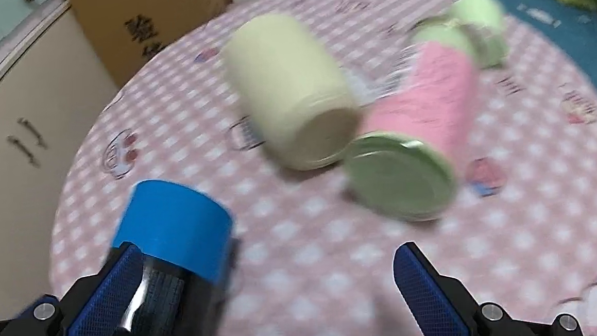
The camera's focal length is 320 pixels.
the cream tumbler at (292,87) width, estimated: 6.7 cm
the green lid at (397,175) compared to the cream tumbler at (292,87), nearer: the green lid
camera depth of the blue cover at (180,227): 14.8 cm
